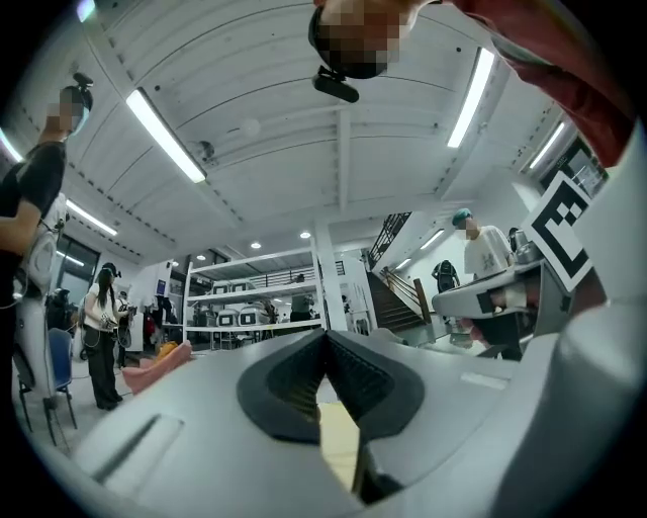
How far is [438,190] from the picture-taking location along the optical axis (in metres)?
2.568

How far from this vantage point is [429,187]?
2.583 m

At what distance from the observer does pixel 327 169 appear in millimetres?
2035

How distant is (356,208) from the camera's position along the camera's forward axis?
2.745 m

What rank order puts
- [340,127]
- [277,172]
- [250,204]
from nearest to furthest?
[340,127] → [277,172] → [250,204]

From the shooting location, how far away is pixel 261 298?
219.2 cm

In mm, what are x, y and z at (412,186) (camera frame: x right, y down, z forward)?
(1762, -1314, 2542)

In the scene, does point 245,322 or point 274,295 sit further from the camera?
point 274,295

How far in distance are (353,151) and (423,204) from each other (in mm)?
1906

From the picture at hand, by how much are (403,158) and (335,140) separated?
1141 mm

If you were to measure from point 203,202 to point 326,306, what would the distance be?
255.3 cm

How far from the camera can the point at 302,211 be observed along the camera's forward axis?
2.782 m

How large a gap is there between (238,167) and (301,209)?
52.69 inches

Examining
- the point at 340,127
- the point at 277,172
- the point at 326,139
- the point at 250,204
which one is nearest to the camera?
the point at 340,127

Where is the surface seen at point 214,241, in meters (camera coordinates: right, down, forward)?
(-2.255, -0.279, 2.821)

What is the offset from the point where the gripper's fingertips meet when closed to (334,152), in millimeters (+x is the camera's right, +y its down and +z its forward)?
(155, -1410, 1681)

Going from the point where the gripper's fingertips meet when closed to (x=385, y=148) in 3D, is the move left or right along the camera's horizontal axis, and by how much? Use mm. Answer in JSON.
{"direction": "right", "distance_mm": 884}

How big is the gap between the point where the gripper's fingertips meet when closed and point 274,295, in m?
2.139

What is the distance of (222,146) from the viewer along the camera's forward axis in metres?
1.384

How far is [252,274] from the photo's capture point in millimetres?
2439

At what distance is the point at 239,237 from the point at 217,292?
1.237 metres

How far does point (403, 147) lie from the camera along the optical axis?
1765mm

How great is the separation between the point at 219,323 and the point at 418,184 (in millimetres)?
4053

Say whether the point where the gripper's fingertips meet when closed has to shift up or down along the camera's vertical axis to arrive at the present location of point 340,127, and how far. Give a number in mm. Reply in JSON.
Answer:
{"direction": "up", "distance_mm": 1397}

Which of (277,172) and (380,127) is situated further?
(277,172)

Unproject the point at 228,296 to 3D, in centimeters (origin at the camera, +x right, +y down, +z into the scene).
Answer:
(-120.0, 55.0, 175.5)

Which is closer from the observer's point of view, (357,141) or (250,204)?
(357,141)
